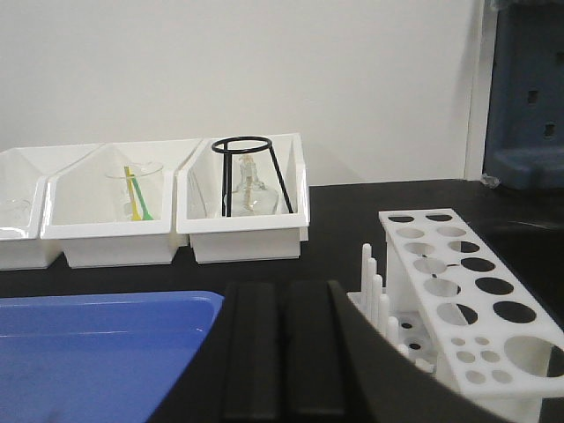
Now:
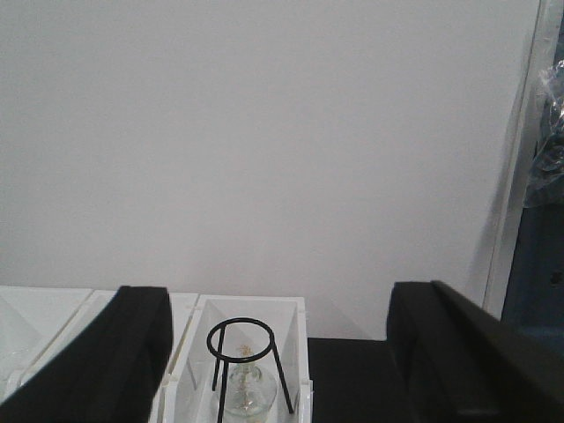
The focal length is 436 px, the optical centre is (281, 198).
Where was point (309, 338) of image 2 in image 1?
[310, 186]
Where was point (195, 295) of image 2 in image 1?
[199, 138]
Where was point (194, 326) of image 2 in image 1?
[199, 151]
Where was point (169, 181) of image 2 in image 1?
[167, 34]
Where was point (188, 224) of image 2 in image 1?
[188, 78]
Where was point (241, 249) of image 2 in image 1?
[239, 101]
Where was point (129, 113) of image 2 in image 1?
out of view
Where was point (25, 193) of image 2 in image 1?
[35, 57]
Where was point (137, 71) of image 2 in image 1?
out of view
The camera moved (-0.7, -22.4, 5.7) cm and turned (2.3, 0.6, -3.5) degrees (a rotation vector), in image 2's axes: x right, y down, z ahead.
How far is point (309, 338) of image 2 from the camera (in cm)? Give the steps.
Match in image 1: (310, 186)
Lens distortion: small
Corrected for the turn = (310, 186) rotated by (-2.3, -0.6, 3.5) degrees = (306, 205)
Shift in y = 205 − 338 = -133 px
Pixels from centre = 205 − 198 = 7 px
Depth = (focal length × move down − pixels from centre × move ahead) / shift = (436 × (-22.4) − 7 × 5.7) / (-133) = (-9766.4 − 39.9) / (-133) = -9806.3 / (-133) = 73.7 cm
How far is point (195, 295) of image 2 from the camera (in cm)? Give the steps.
Match in image 1: (199, 138)
Lens distortion: small
Corrected for the turn = (199, 138) rotated by (-2.3, -0.6, 3.5) degrees = (198, 151)
Shift in y = 151 − 295 = -144 px
Pixels from centre = 151 − 198 = -47 px
Depth = (focal length × move down − pixels from centre × move ahead) / shift = (436 × (-22.4) − (-47) × 5.7) / (-144) = (-9766.4 − (-267.9)) / (-144) = -9498.5 / (-144) = 66.0 cm
